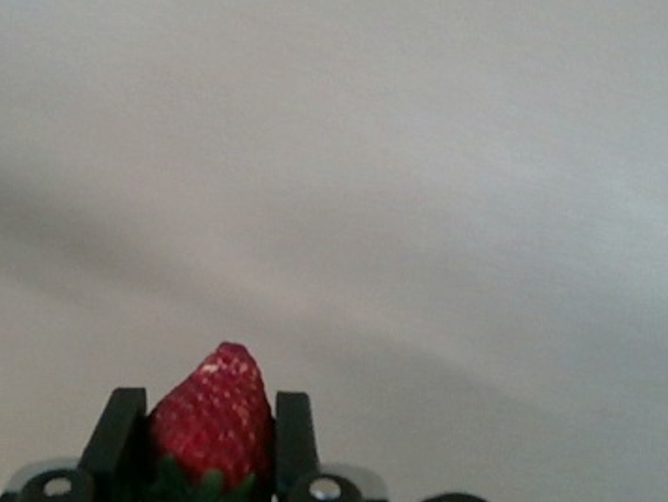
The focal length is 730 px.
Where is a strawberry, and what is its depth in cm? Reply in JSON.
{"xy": [214, 422], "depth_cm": 14.1}
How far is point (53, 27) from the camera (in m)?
0.26
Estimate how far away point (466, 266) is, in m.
0.27
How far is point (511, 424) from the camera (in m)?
0.28
